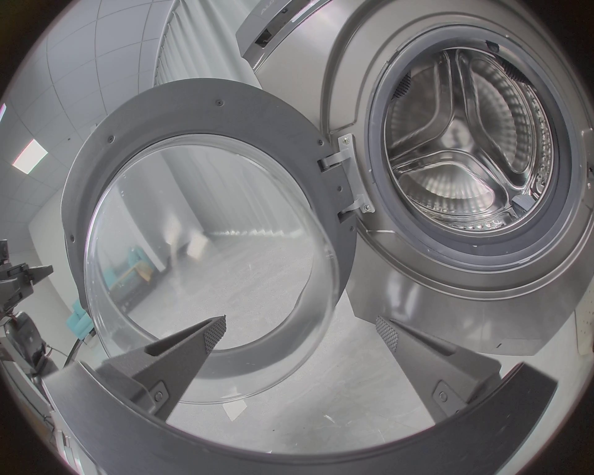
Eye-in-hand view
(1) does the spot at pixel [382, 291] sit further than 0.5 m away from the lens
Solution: no
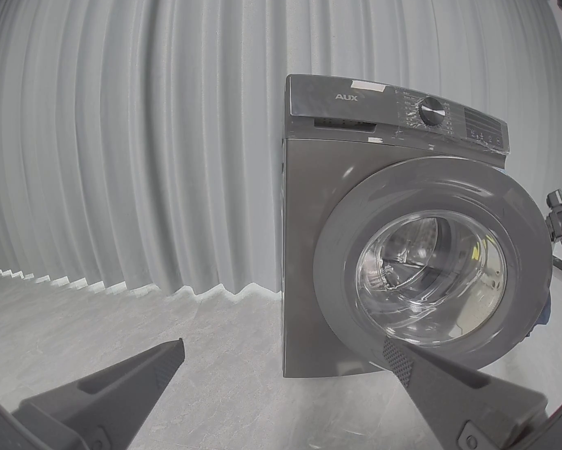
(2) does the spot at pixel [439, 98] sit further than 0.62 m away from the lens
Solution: no
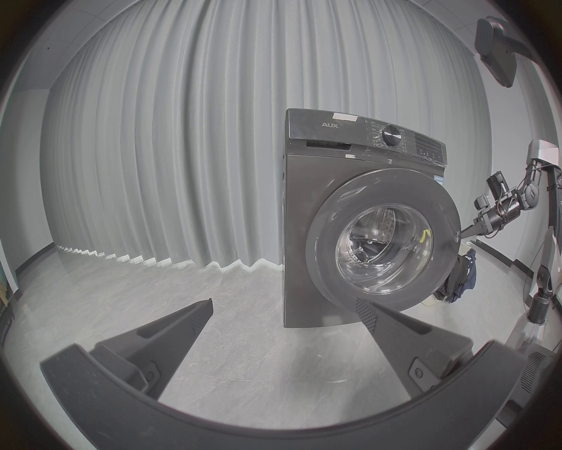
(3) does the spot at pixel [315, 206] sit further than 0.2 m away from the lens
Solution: yes
